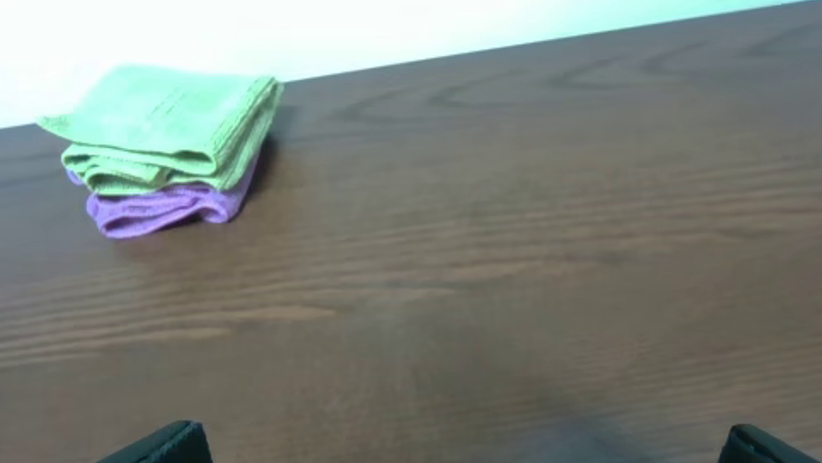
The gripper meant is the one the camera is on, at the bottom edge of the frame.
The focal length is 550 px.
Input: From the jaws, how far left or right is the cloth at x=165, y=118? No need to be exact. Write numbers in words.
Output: Twenty-one centimetres to the left.
